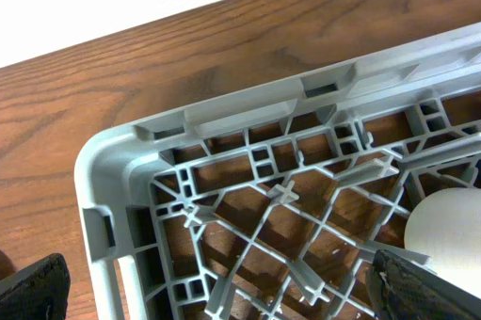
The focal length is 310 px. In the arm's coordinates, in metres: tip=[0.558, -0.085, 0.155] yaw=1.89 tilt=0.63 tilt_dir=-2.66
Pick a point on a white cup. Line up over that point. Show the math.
White cup: pixel (459, 225)
Where the gripper would land: (236, 247)
Offset right in the picture ≈ 0.125 m
Offset up in the picture ≈ 0.017 m
Picture right, in the arm's axes = (cos(yaw), sin(yaw)) = (cos(1.89), sin(1.89)) = (-0.314, 0.949)
Picture up, in the arm's axes = (-sin(yaw), cos(yaw)) = (-0.949, -0.314)
Move = offset right × picture right + offset up × picture up = 0.125 × (-0.314, 0.949) + 0.017 × (-0.949, -0.314) = (-0.055, 0.113) m
Target = tip + move = (0.558, -0.085) + (-0.055, 0.113) = (0.503, 0.028) m
Distance to move = √((-0.055)² + 0.113²) = 0.126 m
Lined up before moving (within 0.02 m)? 0.126 ≥ 0.02, so no
